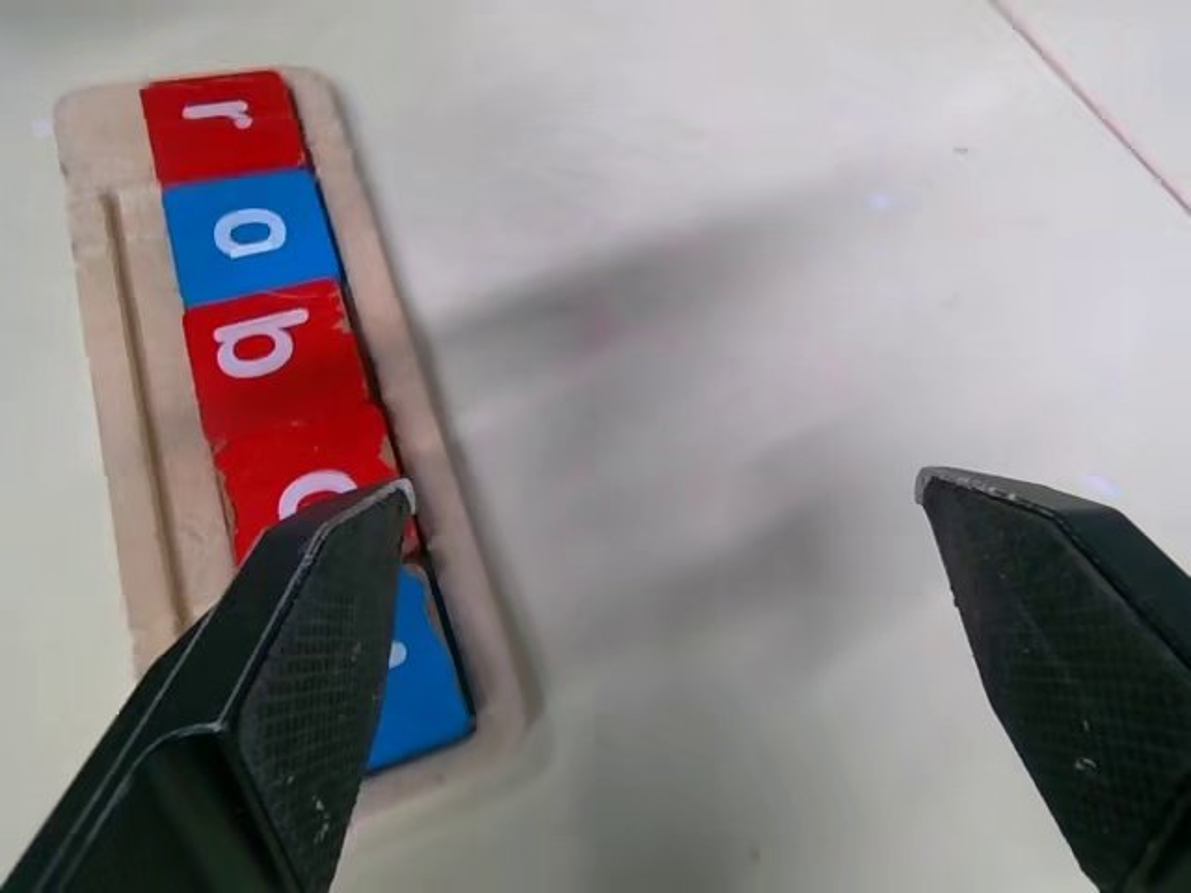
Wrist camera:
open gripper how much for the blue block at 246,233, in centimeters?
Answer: 3.1 centimeters
